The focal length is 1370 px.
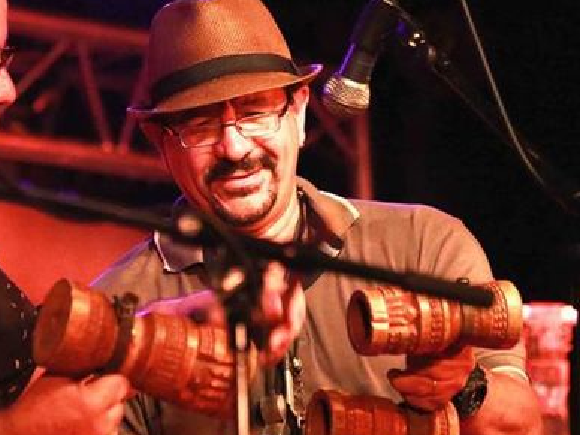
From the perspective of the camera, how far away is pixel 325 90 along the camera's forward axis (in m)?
3.35

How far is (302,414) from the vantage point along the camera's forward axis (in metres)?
3.51

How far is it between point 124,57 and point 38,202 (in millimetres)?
5671

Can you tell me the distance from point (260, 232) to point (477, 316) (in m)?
1.05

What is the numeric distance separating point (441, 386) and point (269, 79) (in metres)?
1.13

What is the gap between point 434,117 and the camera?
26.9ft

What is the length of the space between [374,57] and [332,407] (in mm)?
889

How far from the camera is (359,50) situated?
10.9 ft

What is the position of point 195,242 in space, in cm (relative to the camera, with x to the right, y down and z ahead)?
(-16, 4, 230)

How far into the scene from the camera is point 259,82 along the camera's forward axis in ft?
12.2

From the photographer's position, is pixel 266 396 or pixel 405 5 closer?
pixel 266 396

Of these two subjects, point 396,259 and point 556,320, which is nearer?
point 396,259

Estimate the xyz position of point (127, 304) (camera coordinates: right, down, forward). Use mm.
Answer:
(-305, 163, 2560)

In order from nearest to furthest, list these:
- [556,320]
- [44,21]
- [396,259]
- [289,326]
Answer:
[289,326] < [396,259] < [556,320] < [44,21]

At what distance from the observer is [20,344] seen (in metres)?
3.38

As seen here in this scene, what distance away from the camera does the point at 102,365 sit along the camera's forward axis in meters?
2.55

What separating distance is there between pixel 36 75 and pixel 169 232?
511 cm

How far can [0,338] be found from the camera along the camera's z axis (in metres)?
3.34

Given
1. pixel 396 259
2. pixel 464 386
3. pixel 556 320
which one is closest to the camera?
pixel 464 386

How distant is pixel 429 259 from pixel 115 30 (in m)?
3.87

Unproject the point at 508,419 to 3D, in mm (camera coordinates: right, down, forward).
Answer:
(537, 496, 3396)

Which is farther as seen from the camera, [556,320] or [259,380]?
[556,320]

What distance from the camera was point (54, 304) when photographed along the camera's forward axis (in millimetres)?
2521
